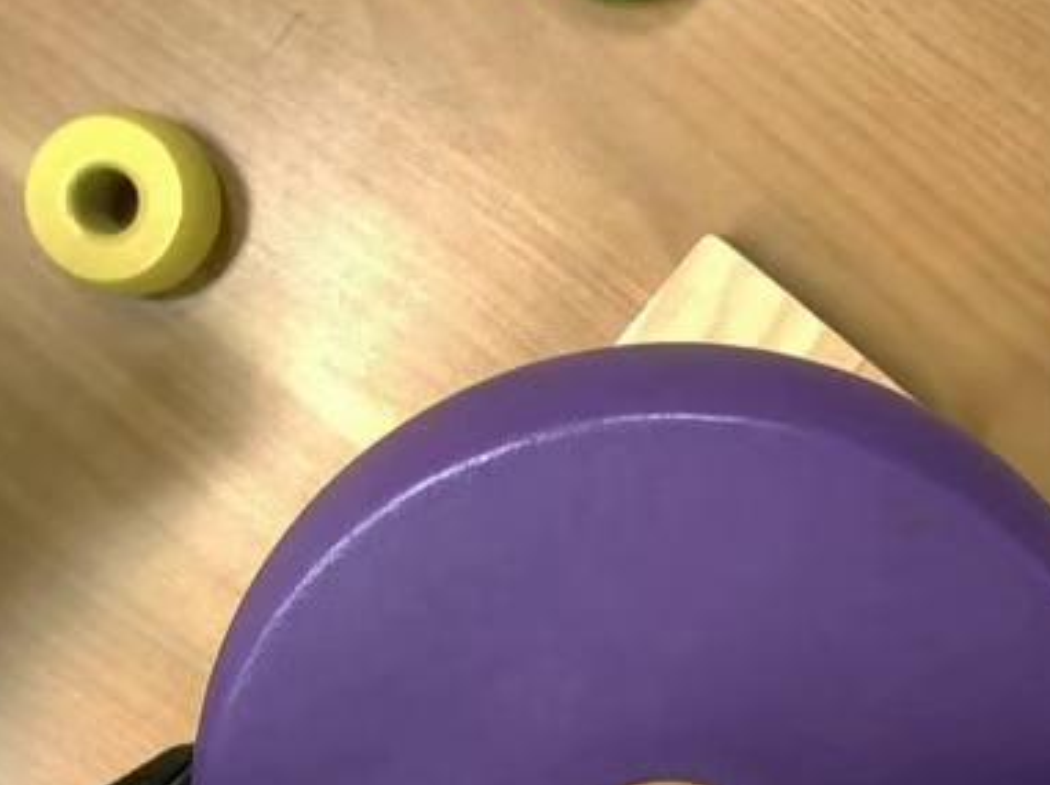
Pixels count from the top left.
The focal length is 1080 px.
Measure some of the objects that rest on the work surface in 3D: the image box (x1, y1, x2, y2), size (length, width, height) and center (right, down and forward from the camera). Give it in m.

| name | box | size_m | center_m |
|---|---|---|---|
| yellow ring | [25, 110, 220, 295] | [0.047, 0.044, 0.021] | [-0.103, -0.049, 0.303] |

